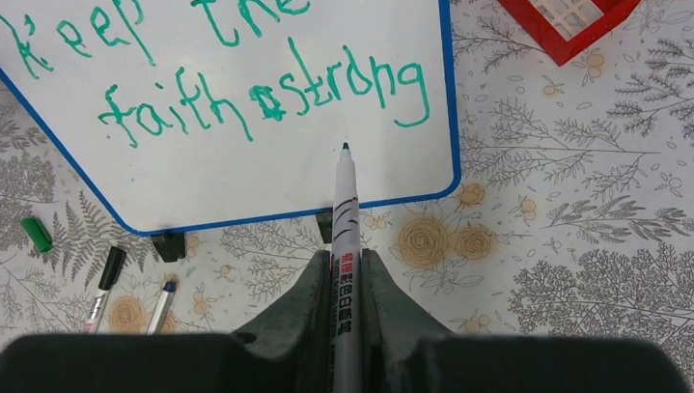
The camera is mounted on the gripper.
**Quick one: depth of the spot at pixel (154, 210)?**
That's 35.9 centimeters.

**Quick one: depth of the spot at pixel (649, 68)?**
That's 32.8 centimeters.

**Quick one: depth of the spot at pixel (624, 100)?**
That's 32.8 centimeters.

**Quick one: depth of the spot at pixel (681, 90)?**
That's 32.0 centimeters.

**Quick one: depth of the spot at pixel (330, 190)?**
That's 33.3 centimeters.

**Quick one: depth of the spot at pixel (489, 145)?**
That's 34.6 centimeters.

